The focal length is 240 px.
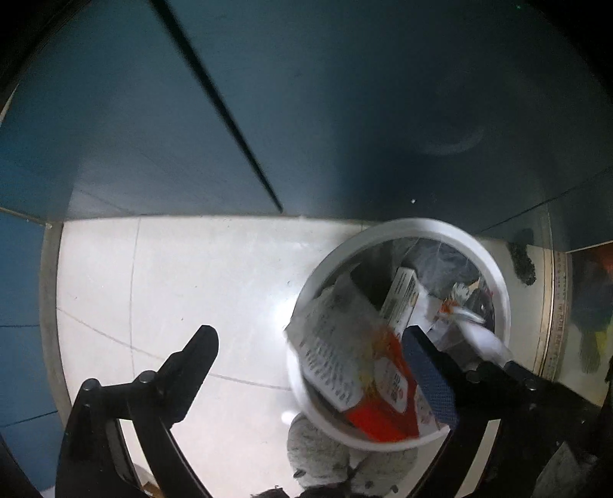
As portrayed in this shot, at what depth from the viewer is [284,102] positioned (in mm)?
119

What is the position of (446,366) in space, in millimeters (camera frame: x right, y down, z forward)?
(61, 47, 81)

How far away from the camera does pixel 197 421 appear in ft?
1.43

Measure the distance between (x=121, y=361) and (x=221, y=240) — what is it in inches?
19.42

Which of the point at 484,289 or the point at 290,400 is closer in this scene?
the point at 484,289

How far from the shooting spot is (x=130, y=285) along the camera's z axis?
494 millimetres

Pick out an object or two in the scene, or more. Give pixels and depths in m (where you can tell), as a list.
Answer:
- blue panelled wall (307, 96): 0.111 m
- grey fuzzy slipper (326, 456)
- pale tiled floor (172, 276): 0.483 m

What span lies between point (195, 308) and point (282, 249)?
23.5 centimetres

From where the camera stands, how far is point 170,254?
1.606 ft

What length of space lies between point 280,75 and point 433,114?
3.51 inches

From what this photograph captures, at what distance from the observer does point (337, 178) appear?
24.1 centimetres

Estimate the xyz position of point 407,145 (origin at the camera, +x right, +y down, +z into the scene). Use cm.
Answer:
(7.6, -8.5, 14.9)

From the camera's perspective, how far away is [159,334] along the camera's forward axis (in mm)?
470

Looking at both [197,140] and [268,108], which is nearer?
[268,108]

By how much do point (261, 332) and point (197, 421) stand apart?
12.54 inches

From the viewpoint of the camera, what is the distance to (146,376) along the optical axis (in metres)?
0.06

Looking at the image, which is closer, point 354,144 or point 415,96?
point 415,96

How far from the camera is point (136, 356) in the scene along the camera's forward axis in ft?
1.54
